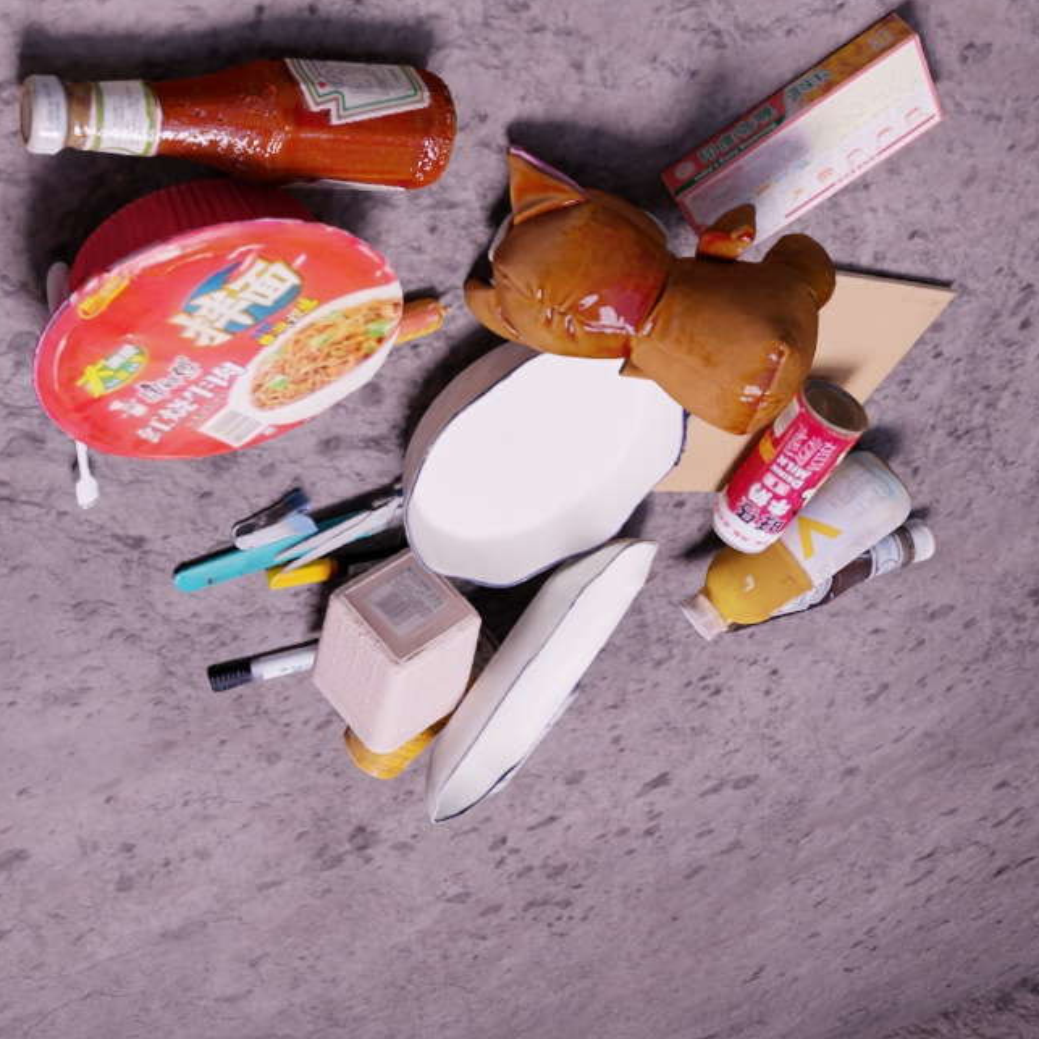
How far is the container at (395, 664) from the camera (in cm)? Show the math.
Opposite edges: (328, 703), (466, 597)
True size across the view ≈ 12.2 cm
Size in pixels = √((466 - 328)² + (703 - 597)²) = 174 px
Focal length ≈ 1480 px
Distance from the camera = focal length · true size / size in pixels = 1480 · 12.2 / 174 = 103.8 cm
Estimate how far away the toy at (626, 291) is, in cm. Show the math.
Opposite edges: (492, 246), (816, 352)
True size across the view ≈ 19.2 cm
Size in pixels = √((816 - 492)² + (352 - 246)²) = 341 px
Distance from the camera = focal length · true size / size in pixels = 1480 · 19.2 / 341 = 83.3 cm
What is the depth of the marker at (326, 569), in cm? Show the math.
Opposite edges: (266, 581), (387, 556)
True size across the view ≈ 8.6 cm
Size in pixels = √((387 - 266)² + (581 - 556)²) = 124 px
Distance from the camera = focal length · true size / size in pixels = 1480 · 8.6 / 124 = 102.6 cm
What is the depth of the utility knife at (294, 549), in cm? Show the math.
Opposite edges: (174, 581), (391, 515)
True size across the view ≈ 15.4 cm
Size in pixels = √((391 - 174)² + (581 - 515)²) = 227 px
Distance from the camera = focal length · true size / size in pixels = 1480 · 15.4 / 227 = 100.4 cm
